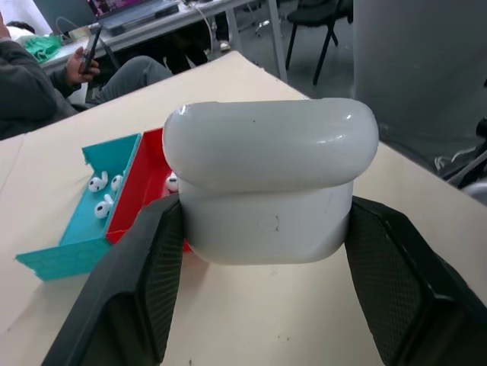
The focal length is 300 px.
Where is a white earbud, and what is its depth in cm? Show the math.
Position in the image: (97, 183)
Opposite edges: (89, 188), (107, 177)
Apparent size = √((107 - 89)² + (188 - 177)²) = 21 px
True size ≈ 2.4 cm
Distance from the camera = focal length · true size / apparent size = 300 · 2.4 / 21 = 34.3 cm
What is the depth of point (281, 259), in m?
0.089
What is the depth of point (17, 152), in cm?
52.2
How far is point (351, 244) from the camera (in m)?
0.091
